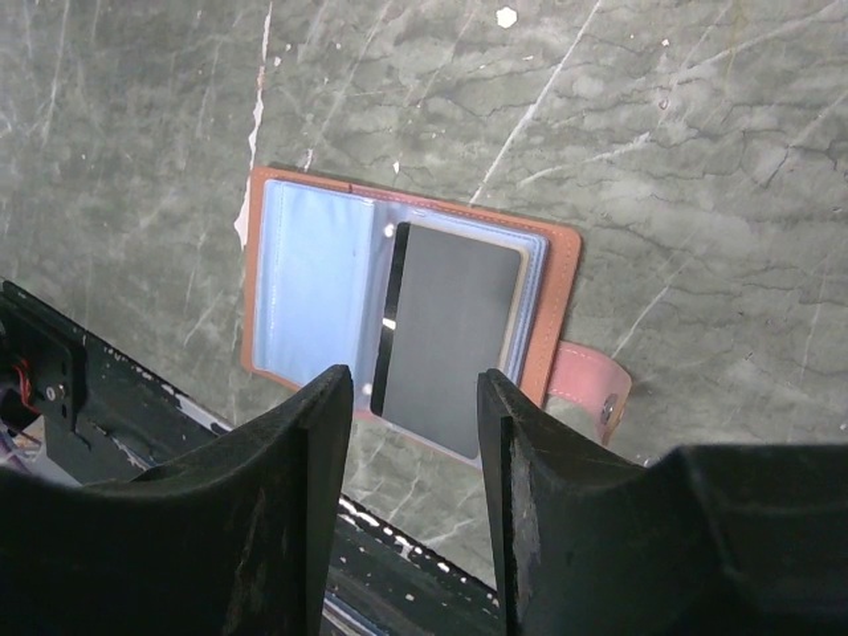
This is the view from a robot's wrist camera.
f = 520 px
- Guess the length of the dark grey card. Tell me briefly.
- The true length of the dark grey card, not its pixel size, is 8.5cm.
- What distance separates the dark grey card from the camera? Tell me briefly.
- Along the camera's viewing axis, the dark grey card is 20.2cm out.
